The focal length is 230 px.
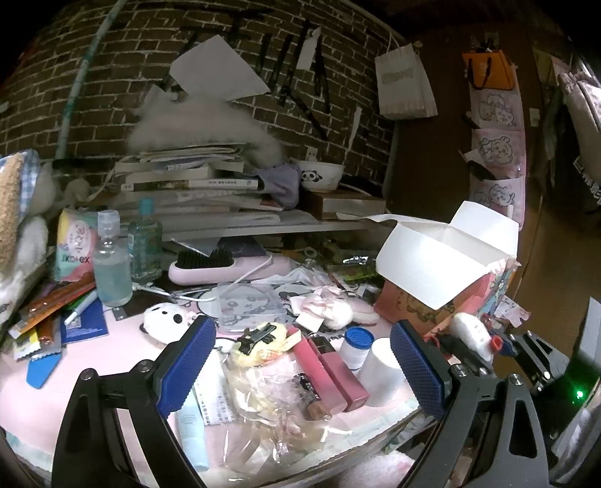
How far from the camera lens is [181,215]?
1.036 feet

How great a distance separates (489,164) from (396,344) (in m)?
0.654

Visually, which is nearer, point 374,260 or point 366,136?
point 374,260

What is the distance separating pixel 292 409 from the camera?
152 millimetres

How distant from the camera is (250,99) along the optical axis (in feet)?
1.881

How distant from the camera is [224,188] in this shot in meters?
0.372

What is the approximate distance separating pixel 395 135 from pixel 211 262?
0.911 metres

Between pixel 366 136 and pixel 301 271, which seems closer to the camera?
pixel 301 271

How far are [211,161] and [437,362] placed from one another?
0.413 meters

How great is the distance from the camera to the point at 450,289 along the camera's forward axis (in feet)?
0.602

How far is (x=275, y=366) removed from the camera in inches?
7.67

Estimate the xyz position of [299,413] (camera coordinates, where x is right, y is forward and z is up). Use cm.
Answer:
(0.0, 14.8, -12.2)

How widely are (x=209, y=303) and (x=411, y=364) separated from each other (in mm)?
241

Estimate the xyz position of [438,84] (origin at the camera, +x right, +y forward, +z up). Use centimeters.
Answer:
(50.0, 54.8, 62.2)

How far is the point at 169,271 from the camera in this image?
27.3cm

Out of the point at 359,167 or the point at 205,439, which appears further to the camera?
the point at 359,167

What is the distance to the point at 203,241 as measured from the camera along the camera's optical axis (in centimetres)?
30.6

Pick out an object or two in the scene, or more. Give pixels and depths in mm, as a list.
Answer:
- clip (257, 334): 199 mm
- panda toy (165, 319): 175 mm
- box (443, 262): 207 mm
- blue-capped jar (357, 344): 195 mm
